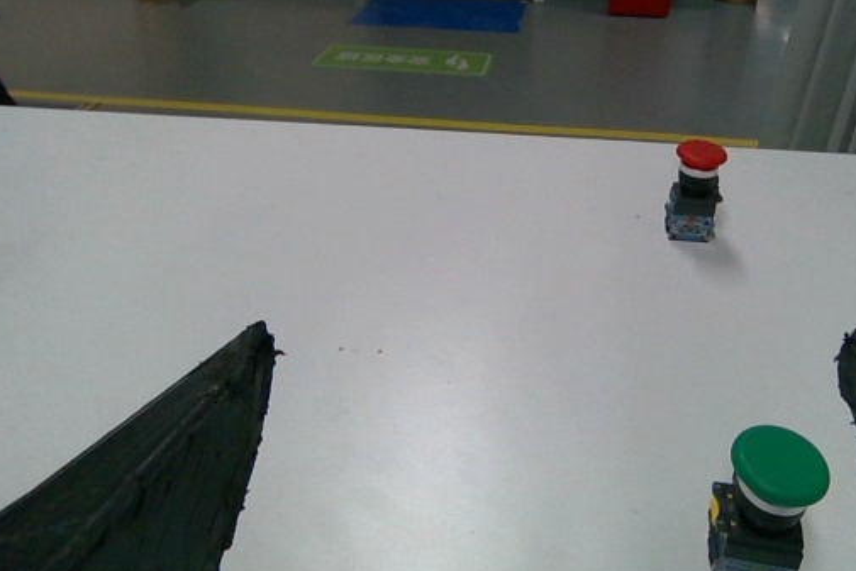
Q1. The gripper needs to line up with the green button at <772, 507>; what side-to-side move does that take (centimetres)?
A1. 10.2 cm right

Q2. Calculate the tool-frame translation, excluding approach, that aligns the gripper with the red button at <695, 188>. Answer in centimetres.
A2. 14.6 cm right, 18.1 cm down

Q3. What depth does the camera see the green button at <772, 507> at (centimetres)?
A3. 26.0 cm

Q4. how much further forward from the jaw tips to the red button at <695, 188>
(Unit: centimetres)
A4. 36.7 cm

